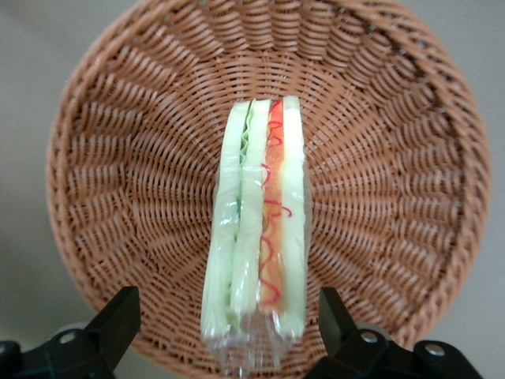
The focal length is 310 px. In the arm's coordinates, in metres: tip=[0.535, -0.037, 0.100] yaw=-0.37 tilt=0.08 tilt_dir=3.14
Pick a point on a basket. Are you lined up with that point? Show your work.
Basket: at (397, 144)
Where the gripper would land: (231, 291)
Gap right in the picture ~ 0.114 m
Gap up in the picture ~ 0.075 m
Picture right, in the arm's axes = (cos(yaw), sin(yaw)) = (cos(-0.37), sin(-0.37)) = (0.932, -0.362)
Picture up, in the arm's axes = (-sin(yaw), cos(yaw)) = (0.362, 0.932)
Move = gap right * picture right + gap up * picture up = 0.114 * (0.932, -0.362) + 0.075 * (0.362, 0.932) = (0.133, 0.029) m
Target = tip + move = (0.535, -0.037) + (0.133, 0.029) = (0.668, -0.008) m
Length of the move = sqrt(0.133**2 + 0.029**2) = 0.136 m
Lined up (within 0.02 m)? 0.136 >= 0.02, so no
